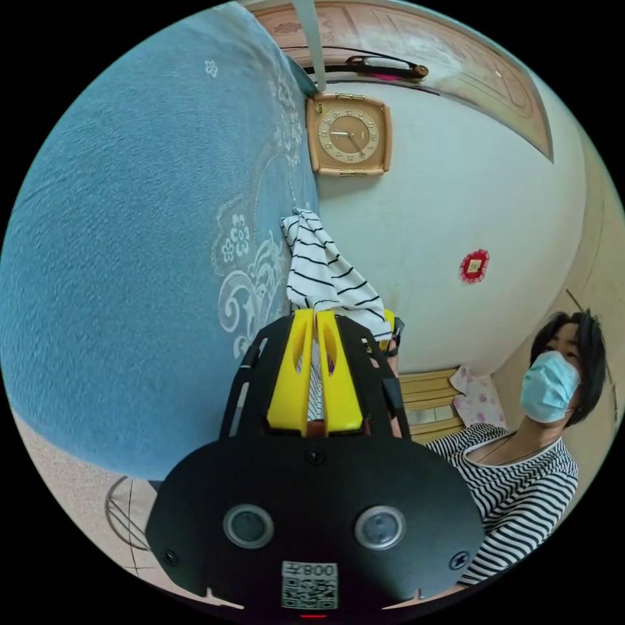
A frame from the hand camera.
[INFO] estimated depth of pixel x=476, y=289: 1.243 m
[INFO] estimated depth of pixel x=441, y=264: 1.148 m
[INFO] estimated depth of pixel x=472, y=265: 1.098 m
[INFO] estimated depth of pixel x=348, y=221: 1.032 m
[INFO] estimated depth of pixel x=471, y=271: 1.133 m
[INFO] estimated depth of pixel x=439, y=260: 1.125 m
